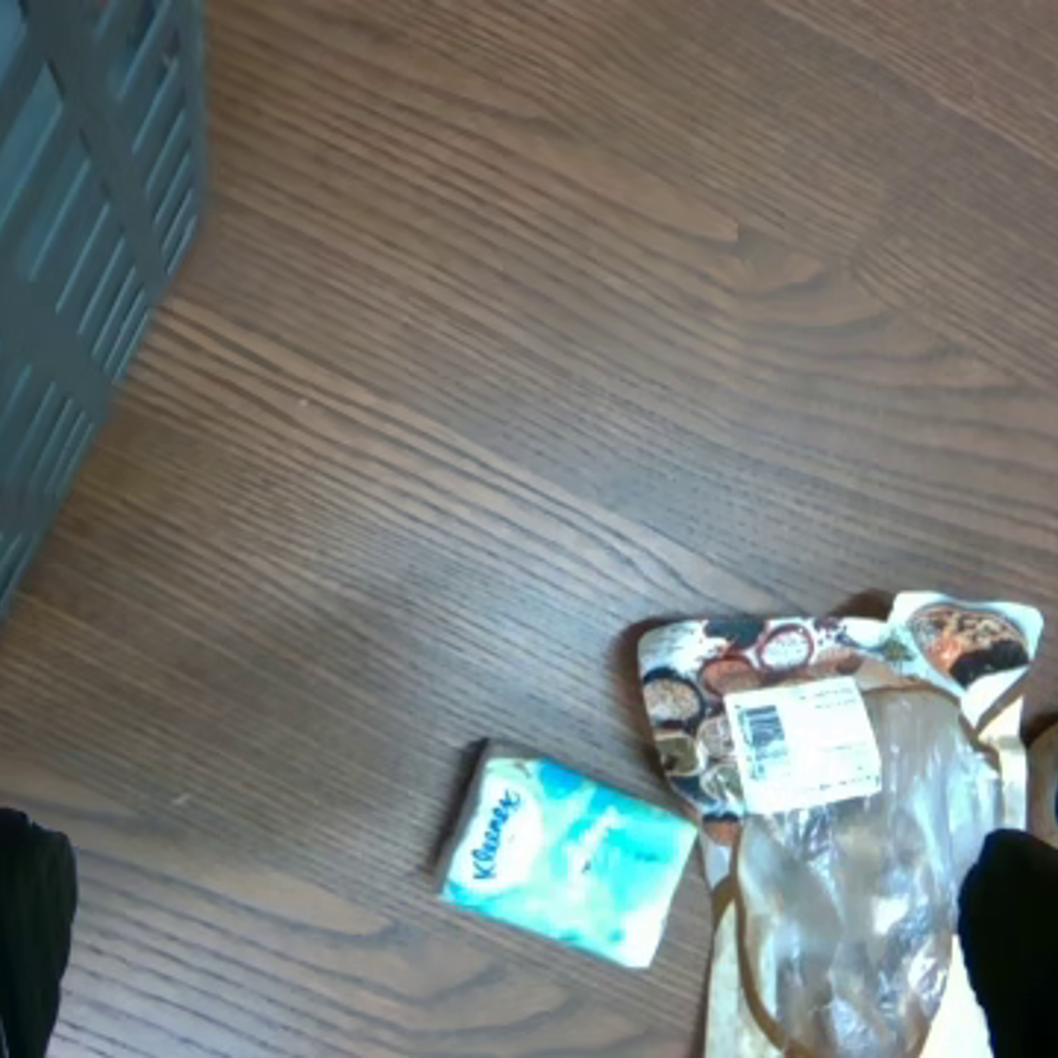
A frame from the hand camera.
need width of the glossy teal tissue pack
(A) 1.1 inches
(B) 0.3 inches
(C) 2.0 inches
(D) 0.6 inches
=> (C) 2.0 inches
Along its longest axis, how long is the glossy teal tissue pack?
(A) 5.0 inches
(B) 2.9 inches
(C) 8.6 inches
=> (B) 2.9 inches
